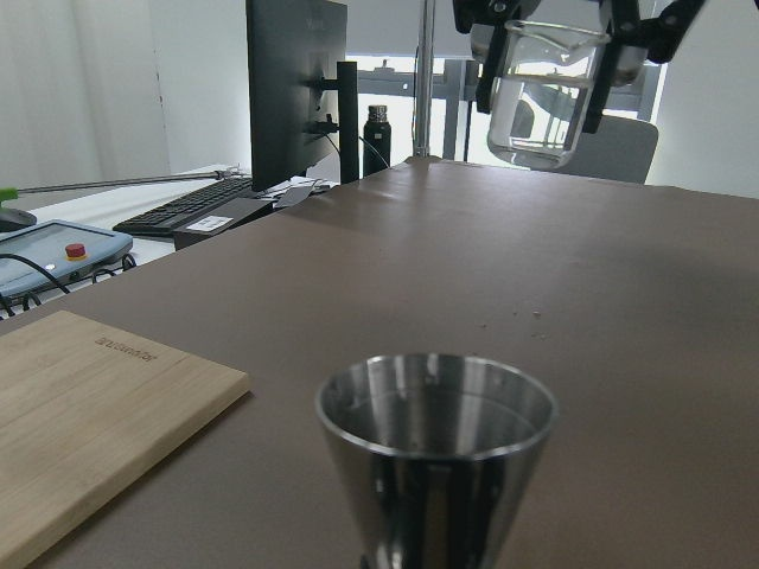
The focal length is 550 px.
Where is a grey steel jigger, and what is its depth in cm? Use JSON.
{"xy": [435, 438], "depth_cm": 13.0}
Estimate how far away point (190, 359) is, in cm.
47.7
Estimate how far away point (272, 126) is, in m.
0.94
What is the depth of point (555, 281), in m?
0.69
